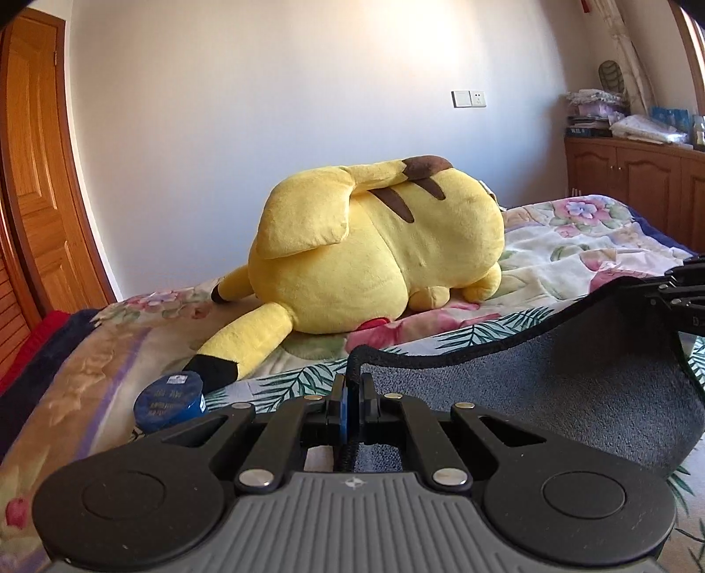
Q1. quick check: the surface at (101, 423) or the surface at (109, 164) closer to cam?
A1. The surface at (101, 423)

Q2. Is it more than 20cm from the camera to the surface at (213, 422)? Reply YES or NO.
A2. NO

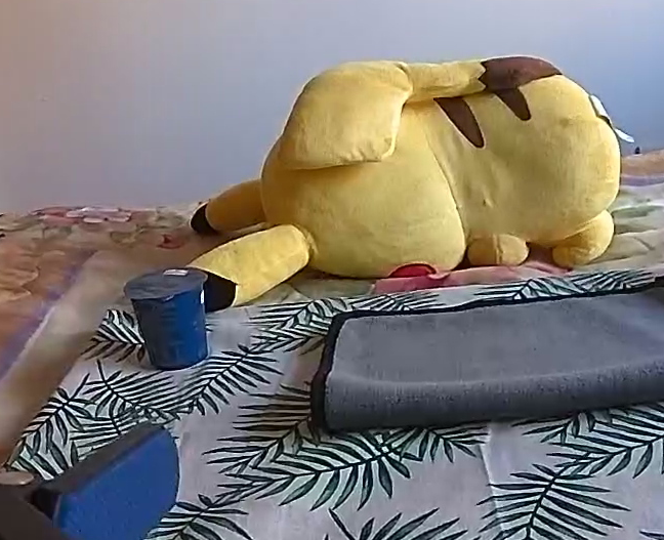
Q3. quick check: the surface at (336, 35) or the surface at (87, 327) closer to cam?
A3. The surface at (87, 327)

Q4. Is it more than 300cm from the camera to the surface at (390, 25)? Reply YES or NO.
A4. NO

